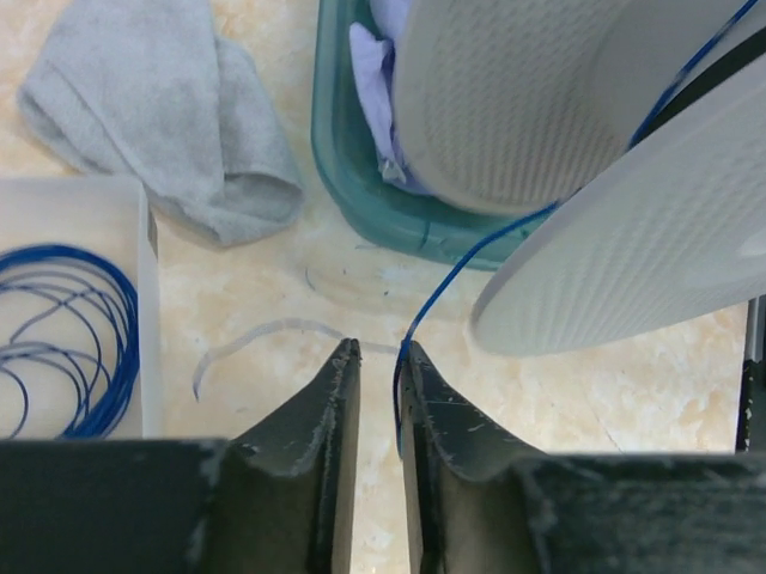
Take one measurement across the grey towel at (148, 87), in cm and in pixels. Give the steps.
Real span ≈ 21.8 cm
Endpoints: (49, 35), (294, 165)
Apparent span = √((294 - 49)² + (165 - 35)²) = 277 px
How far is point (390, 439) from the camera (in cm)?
35.3
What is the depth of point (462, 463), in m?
0.069
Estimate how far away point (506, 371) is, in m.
0.389
